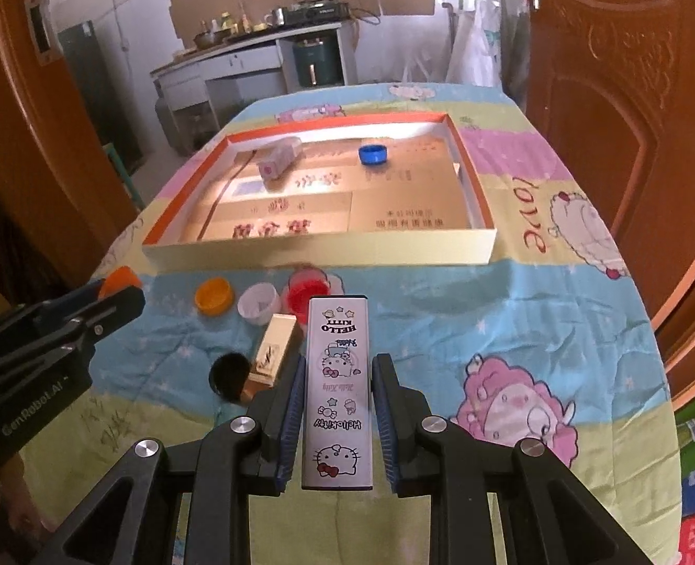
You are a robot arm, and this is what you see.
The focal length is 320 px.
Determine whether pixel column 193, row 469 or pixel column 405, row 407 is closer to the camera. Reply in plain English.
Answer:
Pixel column 193, row 469 sits closer.
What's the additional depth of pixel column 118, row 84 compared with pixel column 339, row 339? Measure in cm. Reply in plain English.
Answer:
Depth difference is 172.3 cm.
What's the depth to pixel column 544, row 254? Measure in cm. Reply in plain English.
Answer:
It's roughly 22.6 cm from the lens.
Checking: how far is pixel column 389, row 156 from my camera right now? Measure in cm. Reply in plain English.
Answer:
Depth: 33.6 cm.
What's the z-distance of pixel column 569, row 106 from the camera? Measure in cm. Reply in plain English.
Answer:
Depth: 59.1 cm.
